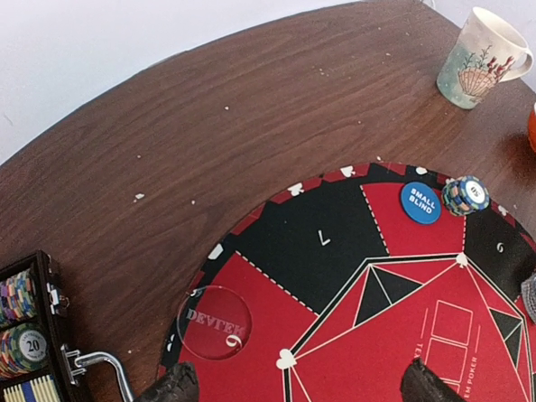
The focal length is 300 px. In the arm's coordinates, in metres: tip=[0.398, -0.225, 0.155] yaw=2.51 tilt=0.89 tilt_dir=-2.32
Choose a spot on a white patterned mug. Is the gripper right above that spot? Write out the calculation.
White patterned mug: at (484, 54)
Going straight down, the gripper lands at: (276, 370)
Gap right in the image ≈ 0.245 m
Gap up in the image ≈ 0.337 m
Image right, in the arm's axes = (cos(yaw), sin(yaw)) = (cos(2.51), sin(2.51)) = (-0.807, 0.590)
Image up, in the arm's axes = (-sin(yaw), cos(yaw)) = (-0.590, -0.807)
Move = gap right · image right + gap up · image up = 0.245 · (-0.807, 0.590) + 0.337 · (-0.590, -0.807) = (-0.397, -0.127) m
Goal = tip + move = (0.398, -0.225) + (-0.397, -0.127) = (0.001, -0.352) m
Length of the move = √((-0.397)² + (-0.127)²) = 0.417 m
Lined up (within 0.02 m)? 0.417 ≥ 0.02, so no
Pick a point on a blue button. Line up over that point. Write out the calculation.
Blue button: at (420, 201)
Going straight down, the gripper lands at: (276, 370)
Gap right in the image ≈ 0.145 m
Gap up in the image ≈ 0.161 m
Image right, in the arm's axes = (cos(yaw), sin(yaw)) = (cos(2.51), sin(2.51)) = (-0.807, 0.590)
Image up, in the arm's axes = (-sin(yaw), cos(yaw)) = (-0.590, -0.807)
Move = gap right · image right + gap up · image up = 0.145 · (-0.807, 0.590) + 0.161 · (-0.590, -0.807) = (-0.212, -0.044) m
Goal = tip + move = (0.398, -0.225) + (-0.212, -0.044) = (0.186, -0.269) m
Length of the move = √((-0.212)² + (-0.044)²) = 0.217 m
Lined up to begin with (within 0.02 m)? 0.217 ≥ 0.02, so no
